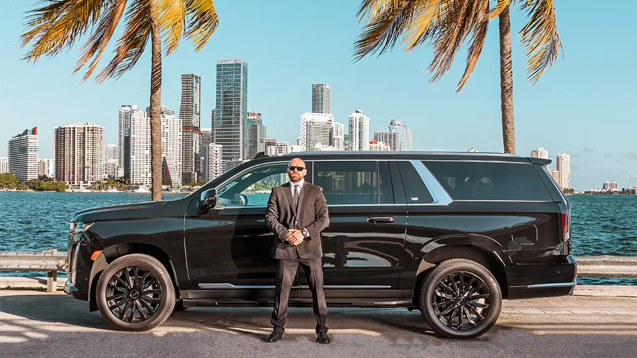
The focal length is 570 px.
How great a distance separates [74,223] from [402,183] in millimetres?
3578

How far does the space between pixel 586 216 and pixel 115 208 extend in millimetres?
72168

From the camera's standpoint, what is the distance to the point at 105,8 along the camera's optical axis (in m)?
10.8

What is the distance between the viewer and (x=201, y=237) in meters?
6.04

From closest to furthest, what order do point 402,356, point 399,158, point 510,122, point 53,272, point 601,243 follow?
point 402,356
point 399,158
point 53,272
point 510,122
point 601,243

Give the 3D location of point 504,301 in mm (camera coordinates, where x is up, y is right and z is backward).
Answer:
(-1659, 2522, -7766)

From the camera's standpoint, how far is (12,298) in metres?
7.82

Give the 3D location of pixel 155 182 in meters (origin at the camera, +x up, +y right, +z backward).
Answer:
(-0.07, -3.02, -10.65)

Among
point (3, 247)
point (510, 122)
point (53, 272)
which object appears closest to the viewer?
point (53, 272)

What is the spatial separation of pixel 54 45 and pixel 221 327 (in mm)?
7032

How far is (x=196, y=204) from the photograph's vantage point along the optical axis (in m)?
6.08

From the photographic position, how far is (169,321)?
21.8ft

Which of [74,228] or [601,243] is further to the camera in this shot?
[601,243]

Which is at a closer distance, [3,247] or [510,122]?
[510,122]

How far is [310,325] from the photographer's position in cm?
649

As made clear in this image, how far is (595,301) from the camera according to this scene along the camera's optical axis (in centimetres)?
788

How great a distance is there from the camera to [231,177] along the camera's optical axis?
6.16 metres

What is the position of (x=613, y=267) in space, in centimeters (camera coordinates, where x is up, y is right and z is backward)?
(-121, 404, -786)

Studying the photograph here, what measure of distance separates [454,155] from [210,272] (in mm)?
2906

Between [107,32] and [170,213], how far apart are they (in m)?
6.07

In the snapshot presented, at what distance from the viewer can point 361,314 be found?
7.12 m

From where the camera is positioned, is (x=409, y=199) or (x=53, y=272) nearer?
(x=409, y=199)

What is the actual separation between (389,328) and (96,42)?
7.98 metres
